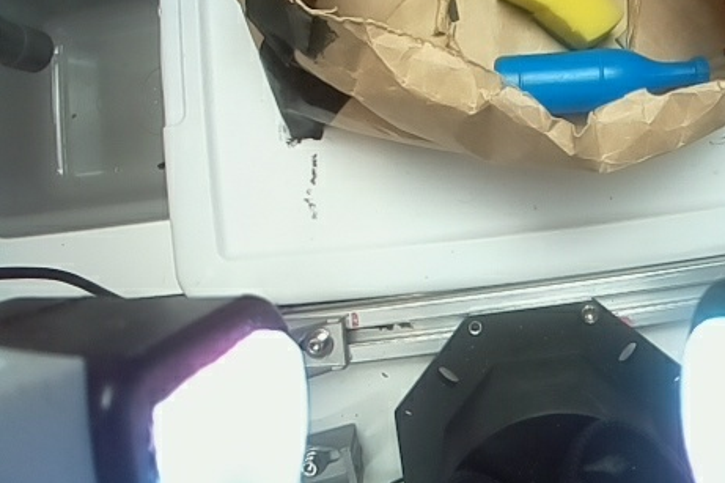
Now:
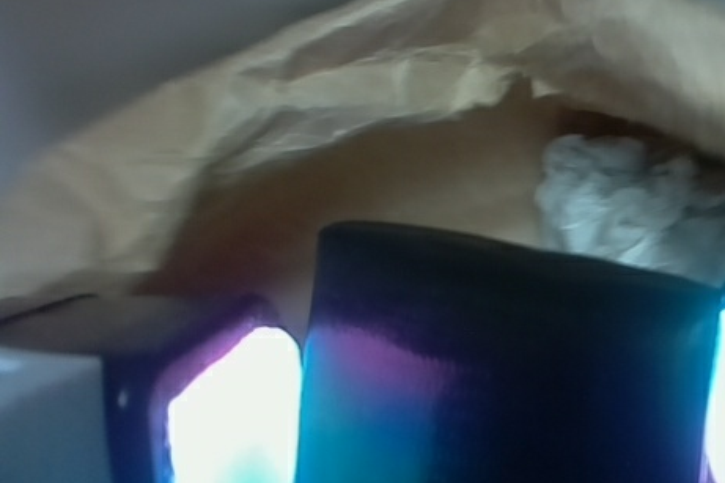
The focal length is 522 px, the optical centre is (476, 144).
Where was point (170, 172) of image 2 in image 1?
out of view
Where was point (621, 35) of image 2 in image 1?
out of view
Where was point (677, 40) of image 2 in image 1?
out of view
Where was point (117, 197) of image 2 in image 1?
out of view
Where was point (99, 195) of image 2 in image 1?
out of view
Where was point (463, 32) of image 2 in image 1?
out of view
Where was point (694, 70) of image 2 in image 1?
out of view
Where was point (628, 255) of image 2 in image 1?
out of view
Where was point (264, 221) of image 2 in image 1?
out of view
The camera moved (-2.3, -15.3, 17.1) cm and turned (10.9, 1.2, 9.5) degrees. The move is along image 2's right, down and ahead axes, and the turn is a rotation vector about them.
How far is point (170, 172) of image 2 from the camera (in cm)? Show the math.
In image 1: out of view, so can't triangulate
Estimated depth ~ 7.0 cm
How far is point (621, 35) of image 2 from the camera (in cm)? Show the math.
In image 1: out of view, so can't triangulate
Estimated depth ~ 6.9 cm
